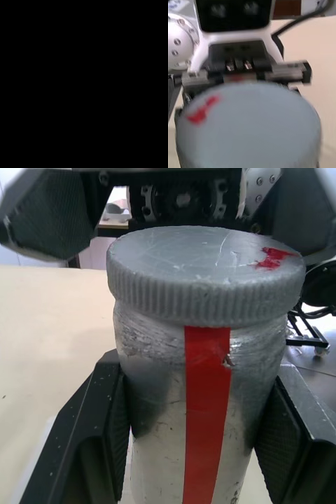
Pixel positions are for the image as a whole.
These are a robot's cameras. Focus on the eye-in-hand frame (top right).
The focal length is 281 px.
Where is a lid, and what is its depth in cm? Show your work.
Position in the image: (246, 119)
Endpoints: (176, 138), (320, 138)
Apparent span = 320 - 176 = 144 px
True span: about 4.5 cm
Depth = focal length * true span / apparent span = 281 * 4.5 / 144 = 8.8 cm
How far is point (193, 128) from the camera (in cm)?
8.9
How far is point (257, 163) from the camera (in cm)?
7.5
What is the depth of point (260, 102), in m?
0.095
